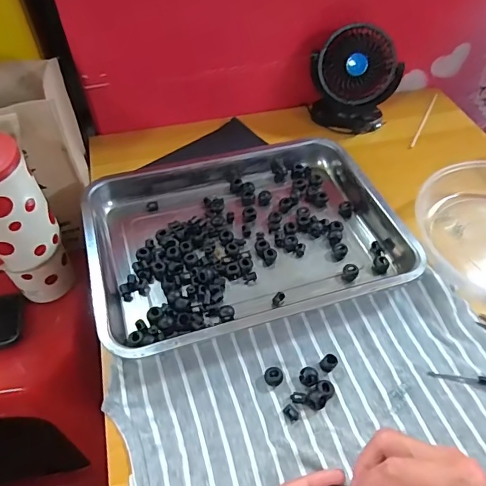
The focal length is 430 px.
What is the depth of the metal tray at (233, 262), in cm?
51.8
